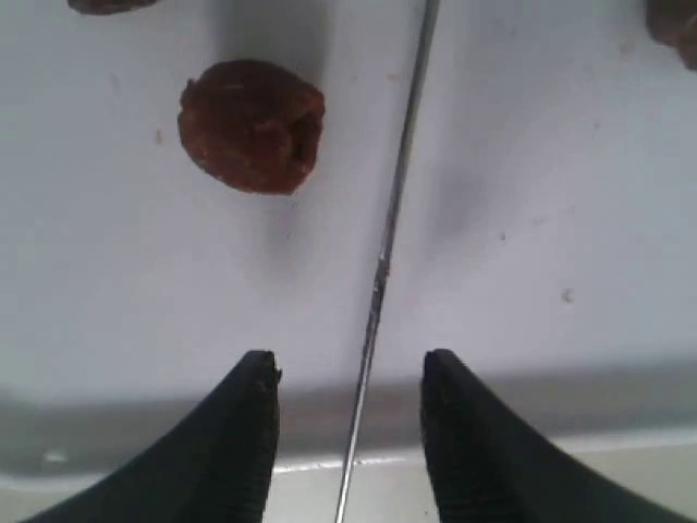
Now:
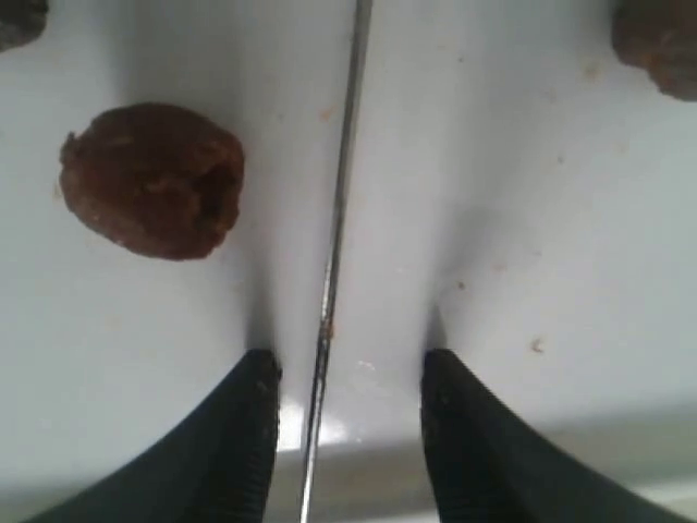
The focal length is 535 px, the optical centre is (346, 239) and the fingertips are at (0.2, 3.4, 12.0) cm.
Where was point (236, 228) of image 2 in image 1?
[314, 172]
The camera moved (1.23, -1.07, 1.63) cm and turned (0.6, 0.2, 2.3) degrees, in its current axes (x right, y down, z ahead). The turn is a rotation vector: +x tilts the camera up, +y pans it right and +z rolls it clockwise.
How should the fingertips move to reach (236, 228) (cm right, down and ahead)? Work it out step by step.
Match in image 1: (314, 172)
Lens distortion: small
Corrected for the turn = (314, 172) rotated by (-0.6, -0.2, -2.3) degrees = (310, 179)
Shift in x = 310 - 236 = 74 px
Pixels from centre = 310 - 346 = -36 px
Depth = (focal length * move right - pixels from centre * move ahead) / shift = (535 * 1.23 - (-36) * 1.63) / 74 = (658.05 - (-58.68)) / 74 = 716.73 / 74 = 9.7 cm
Right of the camera = (x - centre x) * depth / focal length = (236 - 346) * 9.7 / 535 = -2.0 cm
Down from the camera = (y - centre y) * depth / focal length = (228 - 239) * 9.7 / 535 = -0.2 cm
From the fingertips = (right, down, depth) - fingertips = (-2.0, -0.2, 9.7) - (0.2, 3.4, 12.0) = (-2.2, -3.6, -2.3) cm
Between the fingers? no
